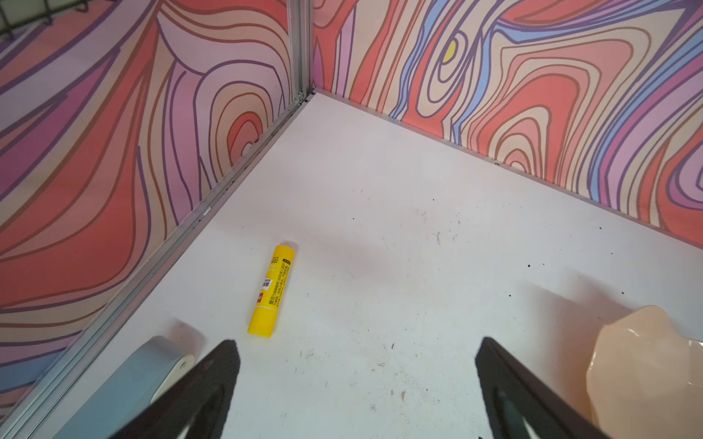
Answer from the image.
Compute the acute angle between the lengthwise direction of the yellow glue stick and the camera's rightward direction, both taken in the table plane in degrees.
80 deg
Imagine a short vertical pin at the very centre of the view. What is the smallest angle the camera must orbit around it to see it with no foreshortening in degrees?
57 deg
